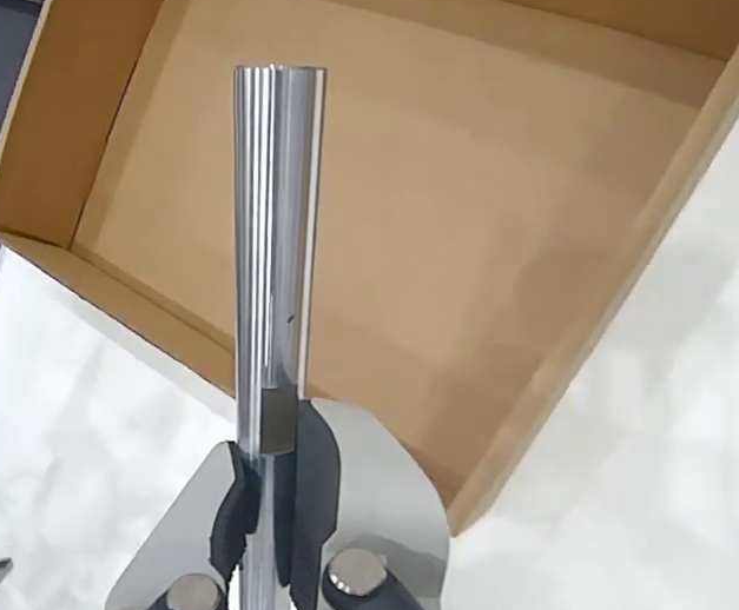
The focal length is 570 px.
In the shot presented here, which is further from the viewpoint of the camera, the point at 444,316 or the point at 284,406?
the point at 444,316

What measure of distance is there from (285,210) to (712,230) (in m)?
0.218

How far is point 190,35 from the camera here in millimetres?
371

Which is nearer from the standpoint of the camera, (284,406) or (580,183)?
(284,406)

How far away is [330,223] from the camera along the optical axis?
0.319 meters

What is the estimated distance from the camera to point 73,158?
349 mm

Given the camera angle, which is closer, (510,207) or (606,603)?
(606,603)

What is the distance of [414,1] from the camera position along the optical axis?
0.321 meters

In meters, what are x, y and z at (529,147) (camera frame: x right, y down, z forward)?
(0.073, -0.071, 0.286)

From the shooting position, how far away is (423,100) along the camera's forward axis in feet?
1.020

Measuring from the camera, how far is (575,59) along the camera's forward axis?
28.5 centimetres

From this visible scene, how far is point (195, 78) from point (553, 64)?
210 mm

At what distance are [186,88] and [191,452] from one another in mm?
230

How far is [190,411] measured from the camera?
33.8cm

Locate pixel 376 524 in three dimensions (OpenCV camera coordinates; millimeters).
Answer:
(1, 37, 91)

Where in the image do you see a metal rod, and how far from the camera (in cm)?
(275, 266), 10.2 cm

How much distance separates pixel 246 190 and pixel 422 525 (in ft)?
0.212

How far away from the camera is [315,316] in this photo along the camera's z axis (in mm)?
312
